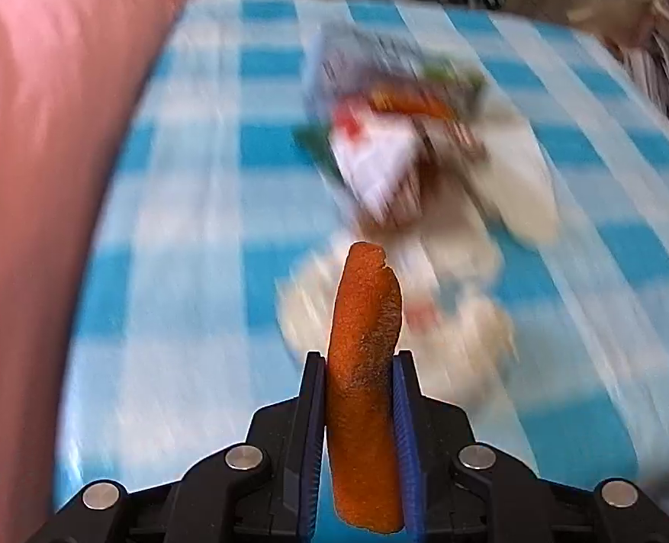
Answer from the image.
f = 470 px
Checking: how far is point <236, 43> from my camera right now in cm? Digits only.
Answer: 37.3
From this vantage point, how far off is point <639, 155> in cm? Digits only.
Answer: 34.1
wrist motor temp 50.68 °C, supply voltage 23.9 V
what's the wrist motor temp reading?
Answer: The wrist motor is at 50.68 °C.
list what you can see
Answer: gripper jaws, orange carrot-like item, checked cloth, blurry packaging, pale crumpled items
Quick one: depth of the blue-checked table at <175, 242> in cm? Digits only.
Answer: 23.8
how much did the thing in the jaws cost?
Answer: Can't tell from a photo.
How far does the blue-checked table at <175, 242> sit from point <556, 310> in cm? Digits only.
Answer: 20.7
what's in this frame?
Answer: A two-jaw gripper holds a long orange object that looks like a carrot over a blue and white checked surface, with a blurry pile of packaging behind it.
